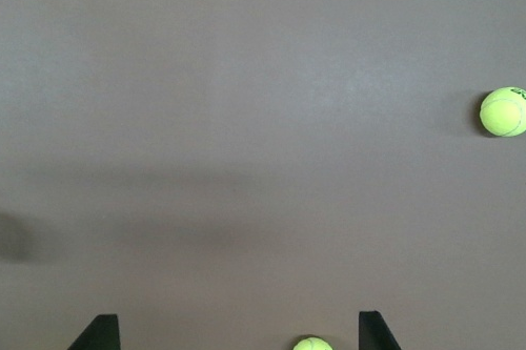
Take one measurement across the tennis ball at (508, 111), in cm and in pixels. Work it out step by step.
Actual size ≈ 6.4 cm
Edge pixels: (508, 87), (508, 136)
Apparent size = 136 - 87 = 49 px
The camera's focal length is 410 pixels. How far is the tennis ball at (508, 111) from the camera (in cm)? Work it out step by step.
Distance from the camera = focal length · actual size / apparent size = 410 · 6.4 / 49 = 53.6 cm
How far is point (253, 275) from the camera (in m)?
0.63
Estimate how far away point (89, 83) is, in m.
0.60
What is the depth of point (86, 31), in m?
0.59
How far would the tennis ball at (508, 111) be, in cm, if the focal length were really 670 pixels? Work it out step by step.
Distance from the camera = focal length · actual size / apparent size = 670 · 6.4 / 49 = 87.5 cm
